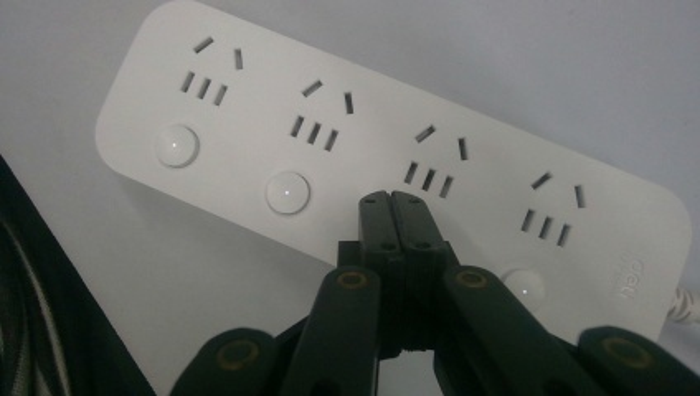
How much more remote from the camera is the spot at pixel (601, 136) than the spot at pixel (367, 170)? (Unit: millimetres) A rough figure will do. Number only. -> 30
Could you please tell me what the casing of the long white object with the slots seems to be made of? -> Hard white plastic
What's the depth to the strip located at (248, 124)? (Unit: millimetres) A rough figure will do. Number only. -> 125
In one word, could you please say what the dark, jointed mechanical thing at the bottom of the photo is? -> Gripper
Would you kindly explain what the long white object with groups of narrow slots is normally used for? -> It is used to plug several electrical devices into one power supply.
